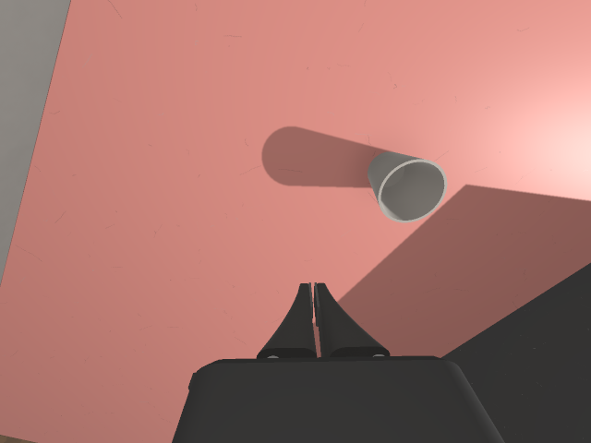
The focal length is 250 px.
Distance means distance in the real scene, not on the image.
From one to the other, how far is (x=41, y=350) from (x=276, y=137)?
2.104 ft

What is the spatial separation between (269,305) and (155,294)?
0.664 ft

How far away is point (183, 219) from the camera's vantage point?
1.224 feet

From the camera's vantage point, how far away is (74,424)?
0.649m

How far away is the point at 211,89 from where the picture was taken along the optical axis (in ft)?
0.960

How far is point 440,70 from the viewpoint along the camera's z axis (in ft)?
0.952

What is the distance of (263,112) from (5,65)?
39.0 centimetres

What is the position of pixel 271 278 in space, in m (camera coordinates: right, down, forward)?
(-0.042, 0.098, 0.432)

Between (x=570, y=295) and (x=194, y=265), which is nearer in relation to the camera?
(x=194, y=265)

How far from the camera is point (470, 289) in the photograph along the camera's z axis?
0.458 meters

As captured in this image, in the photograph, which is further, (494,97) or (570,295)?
(570,295)

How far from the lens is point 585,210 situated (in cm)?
38.5

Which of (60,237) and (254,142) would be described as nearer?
(254,142)

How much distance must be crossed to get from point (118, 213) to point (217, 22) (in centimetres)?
28.5

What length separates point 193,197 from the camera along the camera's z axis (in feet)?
1.172

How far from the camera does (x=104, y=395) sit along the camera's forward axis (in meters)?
0.590

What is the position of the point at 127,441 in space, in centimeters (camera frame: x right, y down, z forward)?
(-47.2, 62.0, 70.3)
